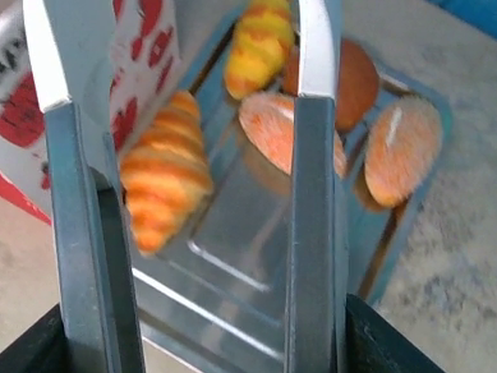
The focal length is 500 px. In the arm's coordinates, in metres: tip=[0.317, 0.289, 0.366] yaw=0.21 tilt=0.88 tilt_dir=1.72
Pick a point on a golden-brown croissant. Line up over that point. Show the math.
Golden-brown croissant: at (164, 171)
Spot straight below the gripper: (186, 352)
Gap right in the image ≈ -0.021 m
Gap up in the image ≈ 0.142 m
Image right, in the arm's axes = (cos(yaw), sin(yaw)) = (cos(0.21), sin(0.21)) = (0.978, 0.208)
Image up, in the arm's axes = (-sin(yaw), cos(yaw)) = (-0.208, 0.978)
Move = gap right × image right + gap up × image up = -0.021 × (0.978, 0.208) + 0.142 × (-0.208, 0.978) = (-0.050, 0.135) m
Target = tip + move = (0.317, 0.289) + (-0.050, 0.135) = (0.267, 0.424) m
Length of the move = √((-0.050)² + 0.135²) = 0.144 m
Already lined up (within 0.02 m)? 0.144 ≥ 0.02, so no
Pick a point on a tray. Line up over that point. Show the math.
Tray: at (211, 290)
Spot straight below the gripper: (186, 352)
Gap right in the image ≈ 0.021 m
Gap up in the image ≈ 0.051 m
Image right, in the arm's axes = (cos(yaw), sin(yaw)) = (cos(0.21), sin(0.21)) = (0.978, 0.208)
Image up, in the arm's axes = (-sin(yaw), cos(yaw)) = (-0.208, 0.978)
Move = gap right × image right + gap up × image up = 0.021 × (0.978, 0.208) + 0.051 × (-0.208, 0.978) = (0.010, 0.054) m
Target = tip + move = (0.317, 0.289) + (0.010, 0.054) = (0.327, 0.343) m
Length of the move = √(0.010² + 0.054²) = 0.055 m
Already lined up (within 0.02 m)? 0.055 ≥ 0.02, so no
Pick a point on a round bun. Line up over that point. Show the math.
Round bun: at (408, 133)
Spot straight below the gripper: (186, 352)
Gap right in the image ≈ 0.198 m
Gap up in the image ≈ 0.182 m
Image right, in the arm's axes = (cos(yaw), sin(yaw)) = (cos(0.21), sin(0.21)) = (0.978, 0.208)
Image up, in the arm's axes = (-sin(yaw), cos(yaw)) = (-0.208, 0.978)
Move = gap right × image right + gap up × image up = 0.198 × (0.978, 0.208) + 0.182 × (-0.208, 0.978) = (0.156, 0.219) m
Target = tip + move = (0.317, 0.289) + (0.156, 0.219) = (0.473, 0.508) m
Length of the move = √(0.156² + 0.219²) = 0.269 m
Already lined up (within 0.02 m)? 0.269 ≥ 0.02, so no
